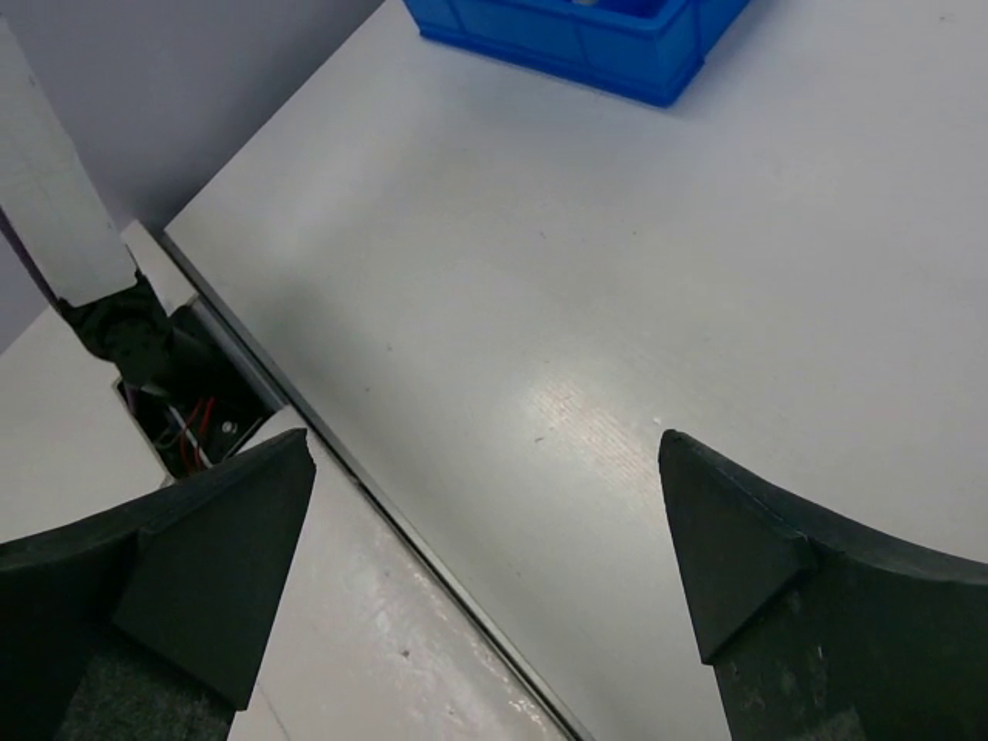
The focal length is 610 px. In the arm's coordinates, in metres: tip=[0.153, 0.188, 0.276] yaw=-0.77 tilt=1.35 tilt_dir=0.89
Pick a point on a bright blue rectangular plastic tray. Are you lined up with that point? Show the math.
Bright blue rectangular plastic tray: at (639, 50)
Spot straight below the gripper: (661, 576)
Gap right in the picture ≈ 0.036 m, ignoring height (the point only appears left of the landing spot because of the viewpoint)
Gap up in the picture ≈ 0.385 m
Picture right, in the arm's axes = (cos(yaw), sin(yaw)) = (cos(-0.77), sin(-0.77)) = (0.718, -0.696)
Picture up, in the arm's axes = (-sin(yaw), cos(yaw)) = (0.696, 0.718)
Move = gap right × picture right + gap up × picture up = 0.036 × (0.718, -0.696) + 0.385 × (0.696, 0.718) = (0.294, 0.251) m
Goal = tip + move = (0.153, 0.188) + (0.294, 0.251) = (0.447, 0.439) m
Length of the move = √(0.294² + 0.251²) = 0.387 m
Lined up (within 0.02 m)? 0.387 ≥ 0.02, so no
